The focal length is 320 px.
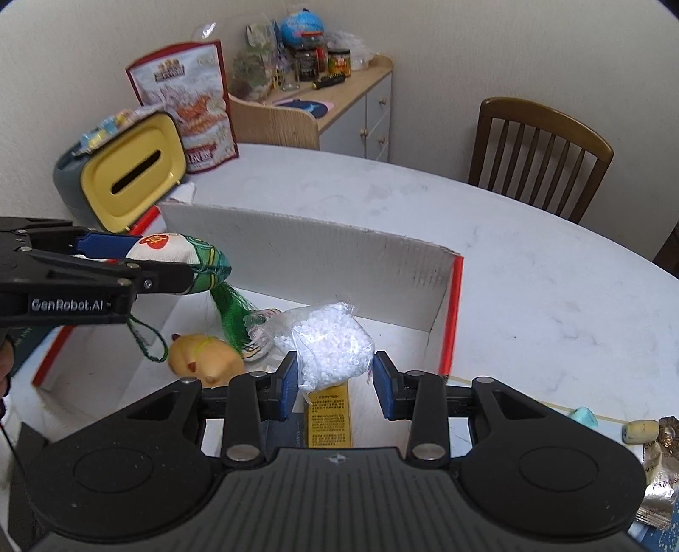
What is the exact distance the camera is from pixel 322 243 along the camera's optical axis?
0.25 m

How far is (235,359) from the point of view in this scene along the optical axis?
0.806 feet

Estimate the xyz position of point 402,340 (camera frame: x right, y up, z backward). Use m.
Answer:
(0.061, -0.053, -0.289)

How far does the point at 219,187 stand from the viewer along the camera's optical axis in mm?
465

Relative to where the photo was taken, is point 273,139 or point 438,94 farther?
point 438,94

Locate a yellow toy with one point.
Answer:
(204, 361)

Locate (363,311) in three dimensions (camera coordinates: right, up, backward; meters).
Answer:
(0.025, -0.026, -0.299)

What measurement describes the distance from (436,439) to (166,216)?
0.998 feet

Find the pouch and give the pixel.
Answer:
(206, 257)

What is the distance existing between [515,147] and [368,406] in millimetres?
939

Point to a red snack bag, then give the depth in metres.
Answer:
(187, 106), 0.405 metres

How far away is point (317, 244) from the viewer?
25.3 cm

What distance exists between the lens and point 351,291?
11.13 inches

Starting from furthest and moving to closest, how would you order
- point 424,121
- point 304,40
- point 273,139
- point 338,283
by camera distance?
point 424,121, point 304,40, point 273,139, point 338,283

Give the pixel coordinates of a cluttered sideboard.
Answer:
[335,89]

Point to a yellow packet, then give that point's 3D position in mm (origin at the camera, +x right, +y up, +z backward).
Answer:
(329, 421), at (-5, -99, -216)

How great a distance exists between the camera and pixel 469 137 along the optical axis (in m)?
0.94

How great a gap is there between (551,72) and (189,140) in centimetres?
100.8

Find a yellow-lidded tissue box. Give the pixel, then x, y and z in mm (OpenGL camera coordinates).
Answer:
(132, 174), at (-291, 155, -367)

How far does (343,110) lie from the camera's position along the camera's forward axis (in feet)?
1.94

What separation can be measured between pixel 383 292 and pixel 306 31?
89.0cm

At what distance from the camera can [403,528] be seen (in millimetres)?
37
